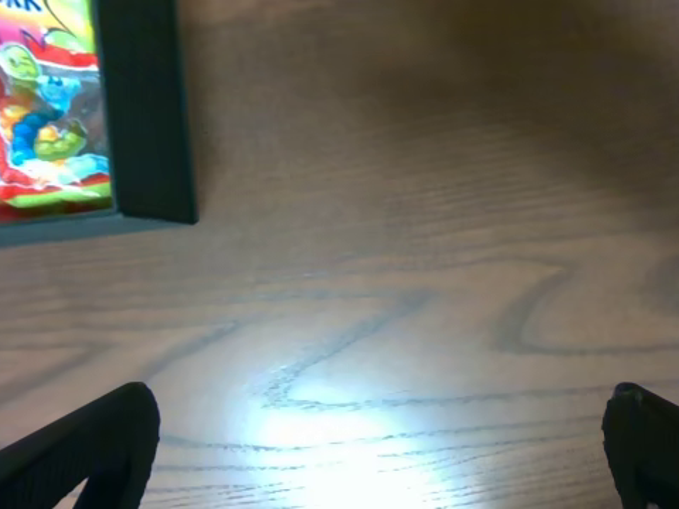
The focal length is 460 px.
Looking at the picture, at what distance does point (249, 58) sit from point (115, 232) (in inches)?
5.19

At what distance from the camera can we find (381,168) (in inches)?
10.69

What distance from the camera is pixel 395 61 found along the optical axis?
270 millimetres

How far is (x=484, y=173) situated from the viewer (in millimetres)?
265

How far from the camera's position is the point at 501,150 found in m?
0.264

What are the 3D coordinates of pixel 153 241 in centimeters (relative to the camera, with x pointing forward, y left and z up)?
(28.6, 11.1, 0.8)

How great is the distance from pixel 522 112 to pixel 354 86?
10.1 centimetres

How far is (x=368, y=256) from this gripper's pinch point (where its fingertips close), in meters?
0.181

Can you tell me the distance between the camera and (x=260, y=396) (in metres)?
0.279

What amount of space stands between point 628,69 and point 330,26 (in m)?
0.179

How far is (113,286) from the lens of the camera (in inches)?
11.36

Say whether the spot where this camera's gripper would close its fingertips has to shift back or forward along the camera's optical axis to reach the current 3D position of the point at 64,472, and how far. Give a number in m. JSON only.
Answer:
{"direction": "back", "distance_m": 0.023}

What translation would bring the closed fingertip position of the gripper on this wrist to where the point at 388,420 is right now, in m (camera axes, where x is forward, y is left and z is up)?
(0.177, -0.021, -0.064)

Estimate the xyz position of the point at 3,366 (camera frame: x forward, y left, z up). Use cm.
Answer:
(29.6, 20.3, -6.8)

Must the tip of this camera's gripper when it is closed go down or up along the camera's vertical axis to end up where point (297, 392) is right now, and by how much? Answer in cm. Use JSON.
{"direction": "down", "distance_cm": 4.8}

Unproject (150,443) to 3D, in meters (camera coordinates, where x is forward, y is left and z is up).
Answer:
(0.097, 0.038, -0.038)

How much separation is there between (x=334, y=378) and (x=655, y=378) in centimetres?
19.0

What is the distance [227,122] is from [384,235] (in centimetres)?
11.6

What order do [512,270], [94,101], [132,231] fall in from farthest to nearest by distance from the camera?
[132,231] > [512,270] > [94,101]

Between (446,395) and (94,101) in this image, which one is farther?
(446,395)

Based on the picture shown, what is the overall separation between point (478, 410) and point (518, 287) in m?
0.077

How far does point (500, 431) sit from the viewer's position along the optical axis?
26.4 cm

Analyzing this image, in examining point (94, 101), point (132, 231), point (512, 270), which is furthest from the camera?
point (132, 231)

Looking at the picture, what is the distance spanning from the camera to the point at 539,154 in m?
0.261

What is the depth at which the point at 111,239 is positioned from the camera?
28.9 centimetres

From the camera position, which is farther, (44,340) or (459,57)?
(44,340)
